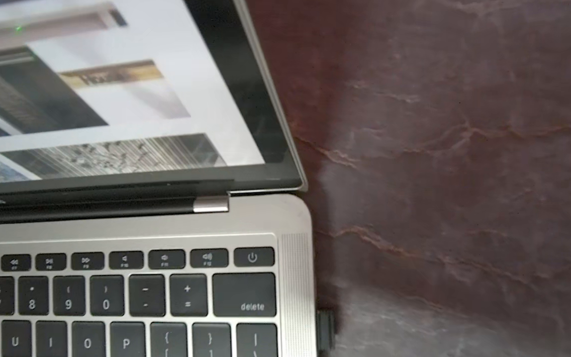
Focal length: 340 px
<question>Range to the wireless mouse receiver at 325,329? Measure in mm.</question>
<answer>124</answer>
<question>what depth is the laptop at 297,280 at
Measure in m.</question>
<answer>0.126</answer>
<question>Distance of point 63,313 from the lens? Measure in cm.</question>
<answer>15.2</answer>
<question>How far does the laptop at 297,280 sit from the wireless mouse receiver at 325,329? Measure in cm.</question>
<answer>2.0</answer>
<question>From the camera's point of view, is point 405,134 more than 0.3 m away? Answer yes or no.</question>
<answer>No</answer>
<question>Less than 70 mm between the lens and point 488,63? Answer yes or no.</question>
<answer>No</answer>
